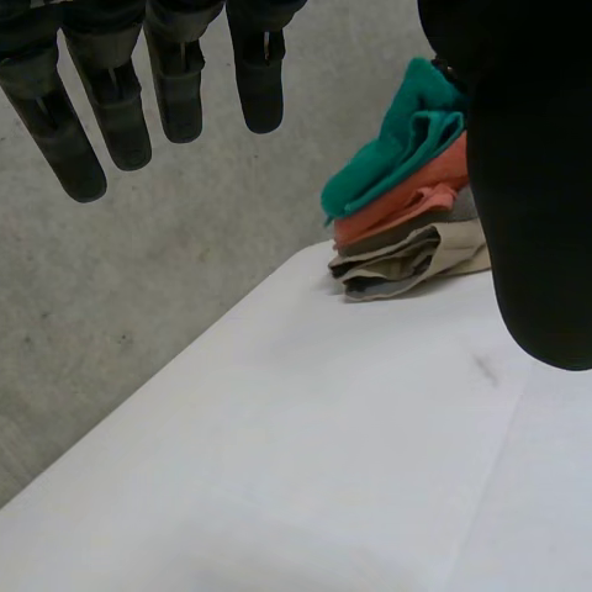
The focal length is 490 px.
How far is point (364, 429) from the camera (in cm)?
39.7
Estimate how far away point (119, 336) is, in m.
0.72
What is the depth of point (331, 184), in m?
0.59
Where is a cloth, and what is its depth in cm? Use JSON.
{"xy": [424, 117], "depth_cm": 49.4}
